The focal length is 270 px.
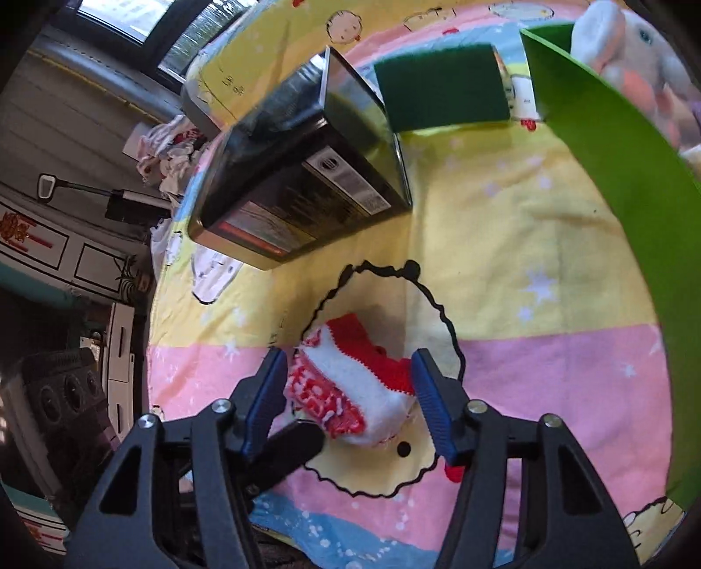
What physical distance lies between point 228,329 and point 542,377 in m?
0.267

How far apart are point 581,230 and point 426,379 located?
11.8 cm

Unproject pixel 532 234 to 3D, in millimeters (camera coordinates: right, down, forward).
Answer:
(99, -29, 123)

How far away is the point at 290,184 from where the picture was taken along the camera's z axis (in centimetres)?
13.6

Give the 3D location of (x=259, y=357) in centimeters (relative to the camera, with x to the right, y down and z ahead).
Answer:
(-7.9, 6.0, 21.5)

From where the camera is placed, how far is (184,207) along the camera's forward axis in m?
0.447

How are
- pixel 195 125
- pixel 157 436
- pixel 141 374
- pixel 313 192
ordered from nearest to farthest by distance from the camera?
1. pixel 157 436
2. pixel 313 192
3. pixel 195 125
4. pixel 141 374

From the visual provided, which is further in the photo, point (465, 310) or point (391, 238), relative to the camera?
point (391, 238)

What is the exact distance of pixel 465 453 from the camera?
0.199ft

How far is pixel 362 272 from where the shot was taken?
179 mm

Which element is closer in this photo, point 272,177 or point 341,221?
point 272,177

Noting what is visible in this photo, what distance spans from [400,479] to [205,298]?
11.46 inches

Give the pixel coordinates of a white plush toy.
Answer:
[631, 48]

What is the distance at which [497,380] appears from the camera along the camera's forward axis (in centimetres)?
11.3

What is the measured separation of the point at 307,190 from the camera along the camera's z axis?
14.1 cm

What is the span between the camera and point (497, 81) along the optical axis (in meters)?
0.118

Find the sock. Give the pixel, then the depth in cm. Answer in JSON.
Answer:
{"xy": [351, 394], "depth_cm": 11.5}

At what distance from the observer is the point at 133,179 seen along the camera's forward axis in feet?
3.492

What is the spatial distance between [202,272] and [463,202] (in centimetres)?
32.5
